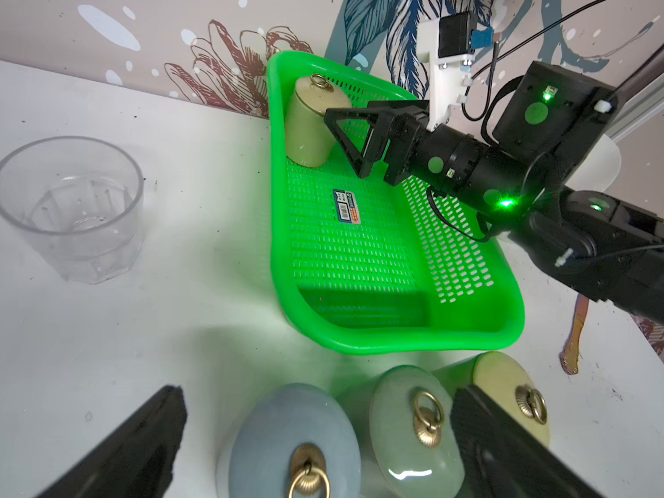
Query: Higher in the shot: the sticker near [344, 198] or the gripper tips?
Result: The sticker near [344, 198] is higher in the shot.
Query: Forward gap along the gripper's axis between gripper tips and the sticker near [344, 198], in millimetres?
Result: 334 mm in the pointing direction.
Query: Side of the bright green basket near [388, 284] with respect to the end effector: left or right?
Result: Looks like right.
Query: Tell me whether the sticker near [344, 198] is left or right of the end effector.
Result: My answer: right.
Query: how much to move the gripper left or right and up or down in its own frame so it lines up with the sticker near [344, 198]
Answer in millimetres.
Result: Go 35 mm right and 65 mm down.
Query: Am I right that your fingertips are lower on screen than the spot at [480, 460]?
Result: No.
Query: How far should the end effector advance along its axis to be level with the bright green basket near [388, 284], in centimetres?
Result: Roughly 23.9 cm ahead of the tips.
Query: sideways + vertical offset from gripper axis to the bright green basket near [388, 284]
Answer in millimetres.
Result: It's 85 mm right and 135 mm down.
